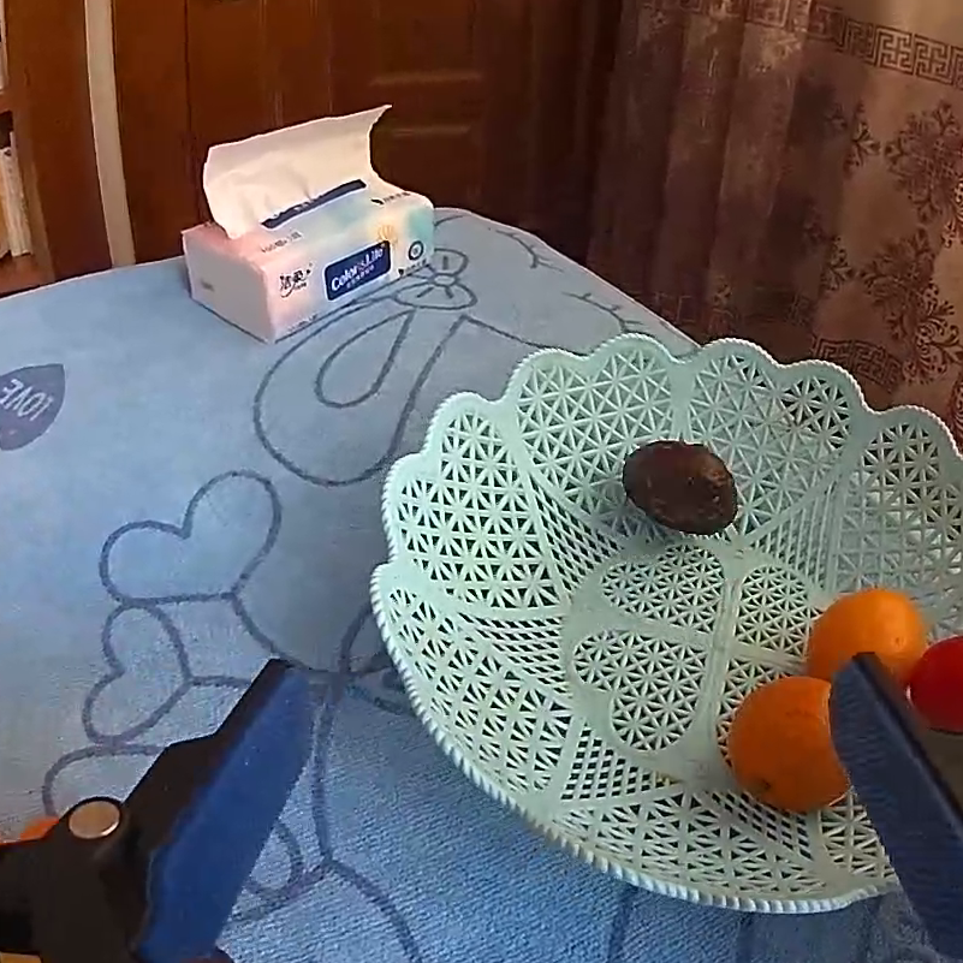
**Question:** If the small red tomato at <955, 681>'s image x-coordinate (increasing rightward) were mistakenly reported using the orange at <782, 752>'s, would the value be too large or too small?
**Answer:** too small

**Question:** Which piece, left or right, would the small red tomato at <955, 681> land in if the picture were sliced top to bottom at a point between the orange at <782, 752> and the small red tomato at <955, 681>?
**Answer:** right

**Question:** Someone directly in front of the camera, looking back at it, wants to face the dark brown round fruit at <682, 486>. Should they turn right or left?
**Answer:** left

